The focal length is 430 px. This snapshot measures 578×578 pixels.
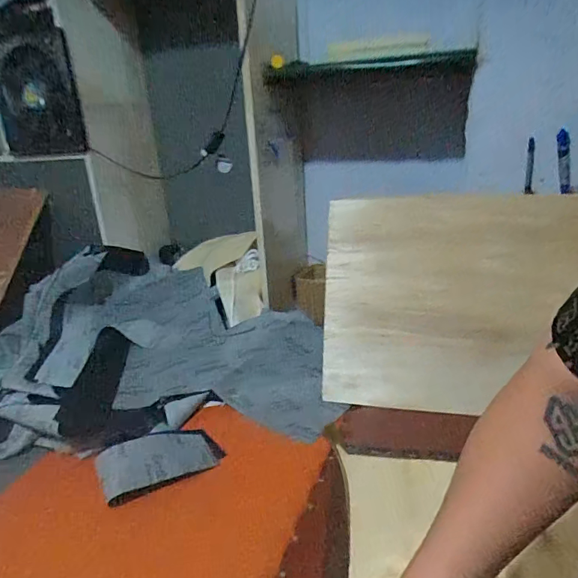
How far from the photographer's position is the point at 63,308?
43.35 inches

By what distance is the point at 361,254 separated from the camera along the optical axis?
0.891 m

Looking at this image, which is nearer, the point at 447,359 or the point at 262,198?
the point at 447,359

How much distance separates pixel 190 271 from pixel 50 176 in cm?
47.8

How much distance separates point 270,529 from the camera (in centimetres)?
63.8

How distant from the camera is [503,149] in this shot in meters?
1.070

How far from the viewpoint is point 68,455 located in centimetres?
77.0

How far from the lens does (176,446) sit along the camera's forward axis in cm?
75.0

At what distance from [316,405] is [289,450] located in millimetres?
134

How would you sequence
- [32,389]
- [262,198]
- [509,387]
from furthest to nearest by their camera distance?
[262,198], [32,389], [509,387]

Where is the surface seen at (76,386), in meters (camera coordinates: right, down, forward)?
(-0.437, 0.199, 0.887)

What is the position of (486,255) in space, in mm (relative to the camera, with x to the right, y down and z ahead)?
(403, -68, 880)

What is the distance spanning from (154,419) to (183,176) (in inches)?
23.36

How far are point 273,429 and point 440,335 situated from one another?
1.223 ft

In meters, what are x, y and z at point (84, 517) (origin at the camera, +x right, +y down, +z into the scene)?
(-0.307, 0.344, 0.650)

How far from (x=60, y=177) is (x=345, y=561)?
3.855ft

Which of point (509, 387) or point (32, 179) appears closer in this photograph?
point (509, 387)

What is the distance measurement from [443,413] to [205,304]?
2.029ft

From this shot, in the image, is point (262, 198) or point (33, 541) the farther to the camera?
point (262, 198)

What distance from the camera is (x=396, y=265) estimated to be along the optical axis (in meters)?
0.875

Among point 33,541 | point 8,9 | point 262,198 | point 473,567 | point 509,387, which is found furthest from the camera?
point 262,198

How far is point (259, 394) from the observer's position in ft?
2.983

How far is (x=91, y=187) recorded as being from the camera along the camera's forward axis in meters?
1.200
